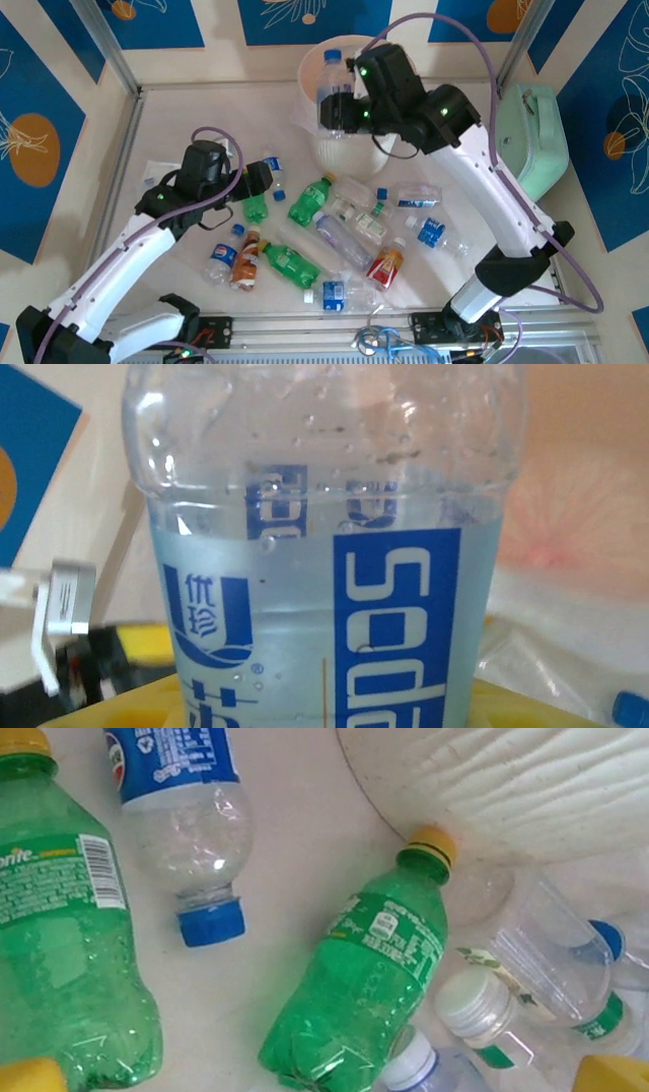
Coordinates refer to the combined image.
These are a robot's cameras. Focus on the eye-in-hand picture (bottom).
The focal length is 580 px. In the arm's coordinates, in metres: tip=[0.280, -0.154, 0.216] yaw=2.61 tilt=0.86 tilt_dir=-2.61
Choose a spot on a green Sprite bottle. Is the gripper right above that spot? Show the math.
Green Sprite bottle: pixel (360, 976)
Going straight down, the gripper lands at: (133, 1061)
Error right in the image ~ 0.103 m
Error up in the image ~ 0.035 m
Image right, in the arm's axes = (cos(yaw), sin(yaw)) = (cos(2.61), sin(2.61)) = (-0.862, 0.507)
Image up, in the arm's axes = (-sin(yaw), cos(yaw)) = (-0.507, -0.862)
Move = error right * image right + error up * image up = 0.103 * (-0.862, 0.507) + 0.035 * (-0.507, -0.862) = (-0.107, 0.022) m
Target = tip + move = (0.280, -0.154) + (-0.107, 0.022) = (0.173, -0.132) m
Length of the move = sqrt((-0.107)**2 + 0.022**2) = 0.109 m
Lined up (within 0.02 m)? 0.109 >= 0.02, so no
